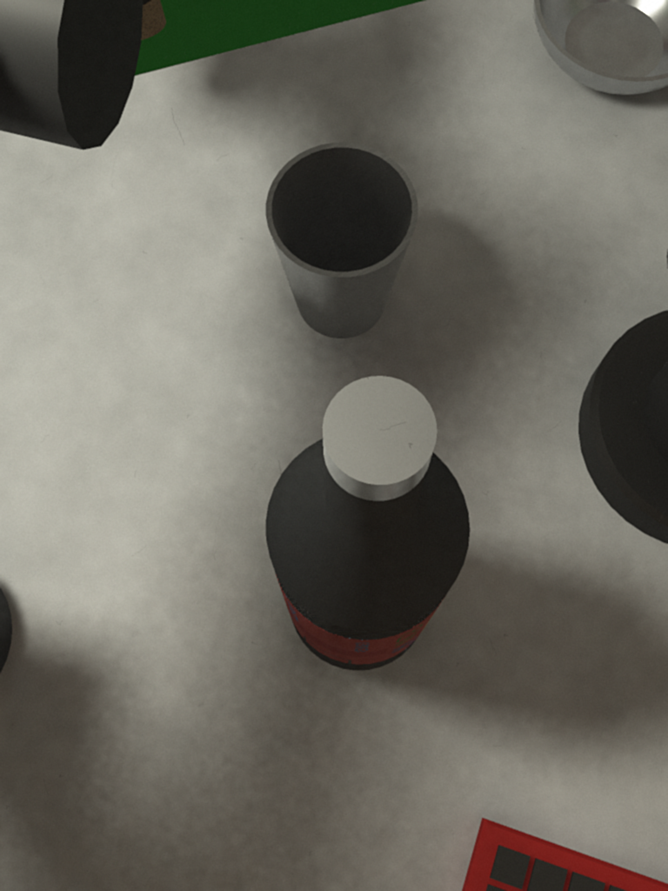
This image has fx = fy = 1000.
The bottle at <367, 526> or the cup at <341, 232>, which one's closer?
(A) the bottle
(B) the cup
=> (A)
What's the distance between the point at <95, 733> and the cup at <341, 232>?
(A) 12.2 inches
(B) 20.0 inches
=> (A)
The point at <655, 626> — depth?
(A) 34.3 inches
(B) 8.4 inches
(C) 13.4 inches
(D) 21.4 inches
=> (D)
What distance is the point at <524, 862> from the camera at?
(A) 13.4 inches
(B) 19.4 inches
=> (B)
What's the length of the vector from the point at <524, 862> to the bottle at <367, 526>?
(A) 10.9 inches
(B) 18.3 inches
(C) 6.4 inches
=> (A)
